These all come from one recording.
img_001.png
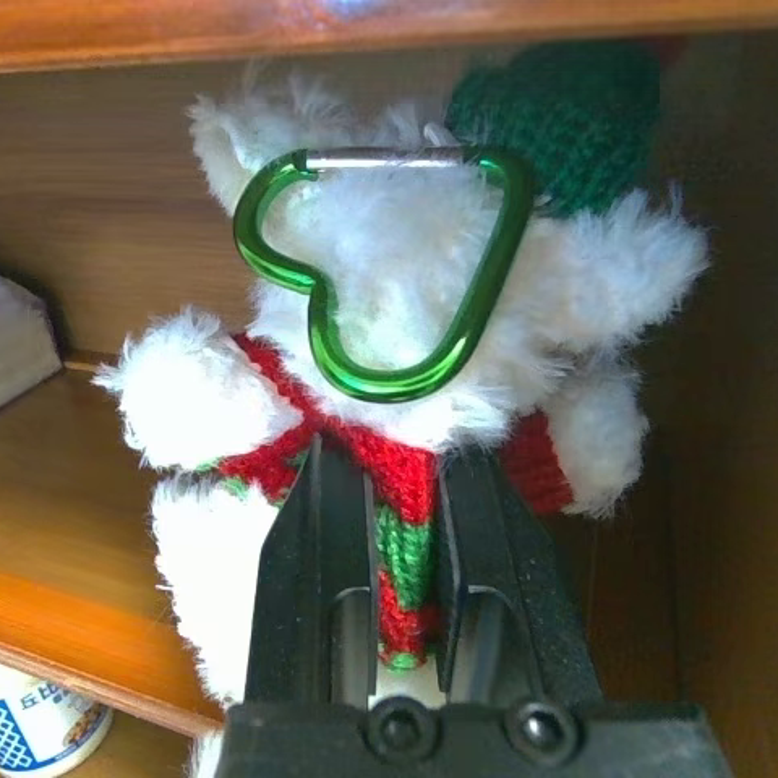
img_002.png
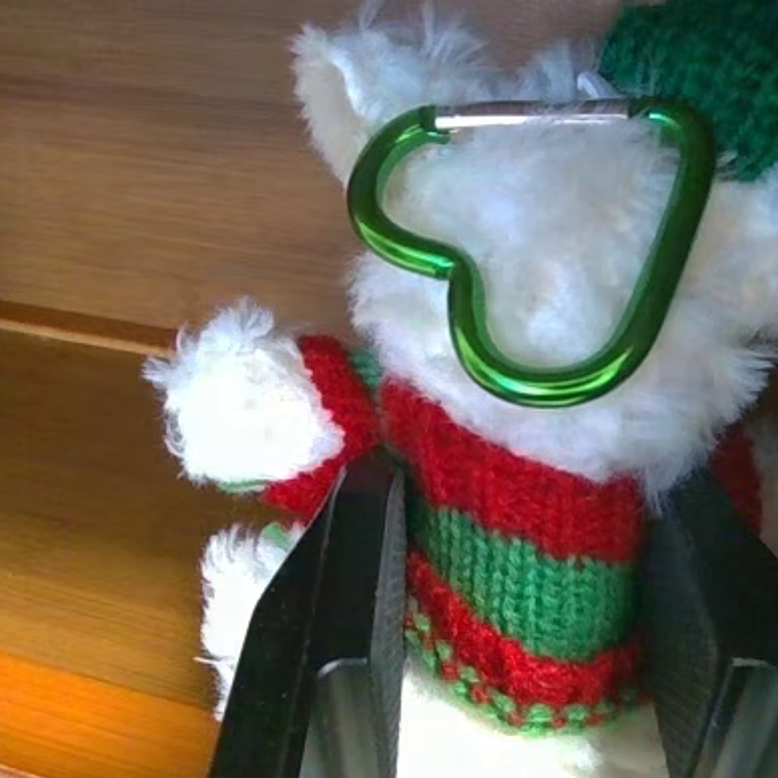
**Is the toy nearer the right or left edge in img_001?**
left

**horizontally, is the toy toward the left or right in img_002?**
right

